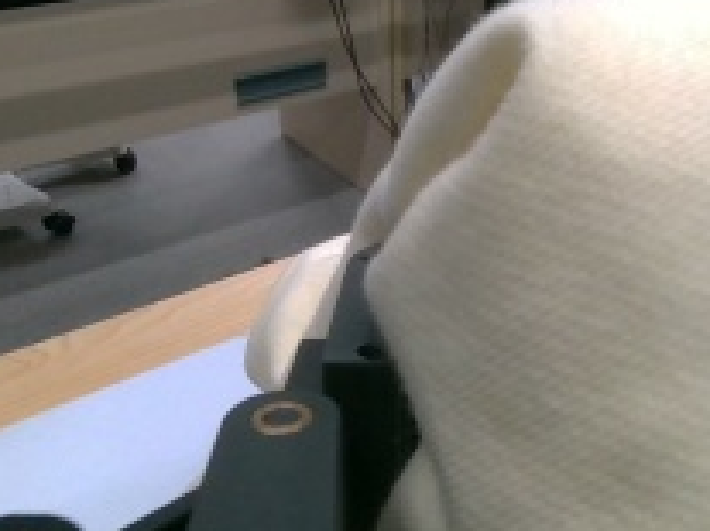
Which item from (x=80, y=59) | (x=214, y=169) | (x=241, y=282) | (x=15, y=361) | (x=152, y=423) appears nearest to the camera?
(x=152, y=423)

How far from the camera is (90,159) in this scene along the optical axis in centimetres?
216.3

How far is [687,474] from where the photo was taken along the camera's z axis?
5.8 centimetres

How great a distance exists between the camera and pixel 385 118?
5.911 ft

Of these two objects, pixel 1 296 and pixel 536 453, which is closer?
pixel 536 453

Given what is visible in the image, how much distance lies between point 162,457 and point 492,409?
1.193 feet

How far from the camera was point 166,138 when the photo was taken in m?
2.33

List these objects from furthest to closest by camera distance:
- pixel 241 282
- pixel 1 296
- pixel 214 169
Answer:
pixel 214 169 > pixel 1 296 > pixel 241 282

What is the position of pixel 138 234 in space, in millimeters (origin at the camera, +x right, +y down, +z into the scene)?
(-511, -74, 1836)

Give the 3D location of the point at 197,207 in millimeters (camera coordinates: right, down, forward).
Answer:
(-398, -149, 1949)

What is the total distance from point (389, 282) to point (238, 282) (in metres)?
0.50

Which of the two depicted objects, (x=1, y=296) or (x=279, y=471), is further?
(x=1, y=296)

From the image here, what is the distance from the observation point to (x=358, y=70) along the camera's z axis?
5.627 feet

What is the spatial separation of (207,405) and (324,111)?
1689 millimetres

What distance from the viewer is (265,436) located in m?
0.08

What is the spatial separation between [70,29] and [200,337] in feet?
3.44

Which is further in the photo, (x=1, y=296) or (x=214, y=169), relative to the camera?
(x=214, y=169)

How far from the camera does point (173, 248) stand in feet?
5.83

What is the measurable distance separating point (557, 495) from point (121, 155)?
2191mm

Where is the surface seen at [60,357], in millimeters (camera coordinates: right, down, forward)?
(-190, 60, 502)

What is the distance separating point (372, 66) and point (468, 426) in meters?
1.73

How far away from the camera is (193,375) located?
1.490 feet

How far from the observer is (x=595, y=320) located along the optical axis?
0.06 metres
